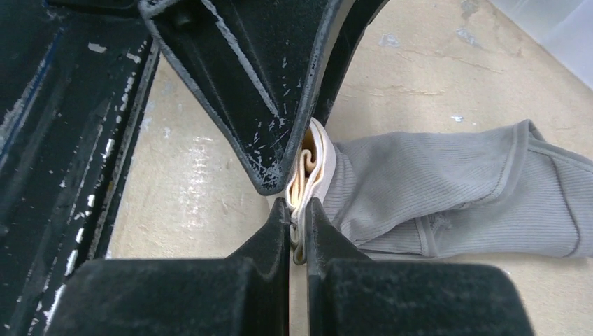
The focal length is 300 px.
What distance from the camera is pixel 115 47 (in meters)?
0.23

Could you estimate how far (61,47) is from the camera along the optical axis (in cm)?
22.0

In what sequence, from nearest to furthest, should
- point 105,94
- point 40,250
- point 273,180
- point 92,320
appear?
point 92,320, point 273,180, point 40,250, point 105,94

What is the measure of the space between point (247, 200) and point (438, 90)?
6.57 inches

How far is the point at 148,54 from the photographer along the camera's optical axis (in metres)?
0.23

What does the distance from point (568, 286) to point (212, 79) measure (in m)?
0.23

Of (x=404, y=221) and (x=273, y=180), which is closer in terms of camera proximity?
(x=273, y=180)

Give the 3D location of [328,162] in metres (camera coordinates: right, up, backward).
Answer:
(0.012, 0.005, -0.135)

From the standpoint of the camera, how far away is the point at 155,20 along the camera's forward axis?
10.0 cm

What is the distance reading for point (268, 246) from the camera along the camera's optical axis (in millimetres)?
86

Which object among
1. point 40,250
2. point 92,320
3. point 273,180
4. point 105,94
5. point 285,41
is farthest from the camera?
point 105,94

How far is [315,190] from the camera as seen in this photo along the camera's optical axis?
0.437 feet

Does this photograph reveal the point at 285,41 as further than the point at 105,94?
No

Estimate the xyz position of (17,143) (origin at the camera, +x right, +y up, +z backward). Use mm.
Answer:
(-180, 19, -190)

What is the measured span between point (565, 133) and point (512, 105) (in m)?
0.04

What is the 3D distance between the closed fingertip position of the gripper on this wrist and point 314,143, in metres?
0.03

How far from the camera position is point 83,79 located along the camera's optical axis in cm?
21.3

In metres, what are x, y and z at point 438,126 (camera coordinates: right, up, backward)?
(0.100, 0.034, -0.221)

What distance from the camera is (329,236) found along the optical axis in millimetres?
93

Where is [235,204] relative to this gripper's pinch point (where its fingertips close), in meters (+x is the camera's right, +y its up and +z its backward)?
(-0.040, -0.004, -0.040)

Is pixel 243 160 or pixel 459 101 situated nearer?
pixel 243 160

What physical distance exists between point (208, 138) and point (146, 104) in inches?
2.11

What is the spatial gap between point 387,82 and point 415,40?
55 mm

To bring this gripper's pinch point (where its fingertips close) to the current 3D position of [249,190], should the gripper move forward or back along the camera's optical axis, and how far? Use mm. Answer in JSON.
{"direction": "forward", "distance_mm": 44}

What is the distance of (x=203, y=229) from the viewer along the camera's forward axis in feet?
0.60

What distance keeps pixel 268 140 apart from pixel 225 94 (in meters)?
0.02

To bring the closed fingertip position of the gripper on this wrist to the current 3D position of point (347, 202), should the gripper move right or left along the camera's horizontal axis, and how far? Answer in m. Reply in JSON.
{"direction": "right", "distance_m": 0.028}
